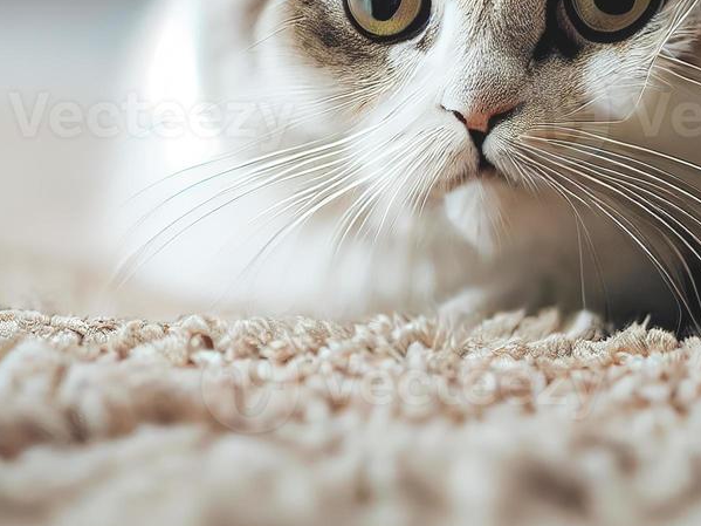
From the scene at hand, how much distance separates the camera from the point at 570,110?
2.40 feet

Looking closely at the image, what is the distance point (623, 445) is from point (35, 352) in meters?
0.31

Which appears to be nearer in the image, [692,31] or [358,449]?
[358,449]

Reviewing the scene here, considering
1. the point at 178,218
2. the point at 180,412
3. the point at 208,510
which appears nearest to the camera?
the point at 208,510

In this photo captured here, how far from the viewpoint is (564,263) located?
0.83m

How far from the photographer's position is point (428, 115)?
738mm

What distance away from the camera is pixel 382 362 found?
67 cm

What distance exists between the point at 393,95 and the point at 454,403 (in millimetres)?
253

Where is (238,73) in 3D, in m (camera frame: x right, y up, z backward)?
(-0.09, 0.15, -0.90)

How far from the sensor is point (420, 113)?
29.3 inches

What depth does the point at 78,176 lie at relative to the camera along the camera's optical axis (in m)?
1.48

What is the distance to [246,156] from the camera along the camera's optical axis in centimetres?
90

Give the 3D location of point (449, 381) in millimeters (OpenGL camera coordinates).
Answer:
(55, -64, -651)

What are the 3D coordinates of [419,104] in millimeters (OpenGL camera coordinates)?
(45, 103, -747)

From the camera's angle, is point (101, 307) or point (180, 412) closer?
point (180, 412)

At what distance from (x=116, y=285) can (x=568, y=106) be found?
1.37ft

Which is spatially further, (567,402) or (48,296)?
(48,296)

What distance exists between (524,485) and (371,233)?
36 centimetres

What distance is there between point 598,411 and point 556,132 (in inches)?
8.1

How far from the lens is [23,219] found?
4.12 ft

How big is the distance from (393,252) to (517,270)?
91 millimetres

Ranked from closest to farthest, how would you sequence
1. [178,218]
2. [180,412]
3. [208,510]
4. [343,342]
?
[208,510]
[180,412]
[343,342]
[178,218]

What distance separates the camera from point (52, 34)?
8.20 feet
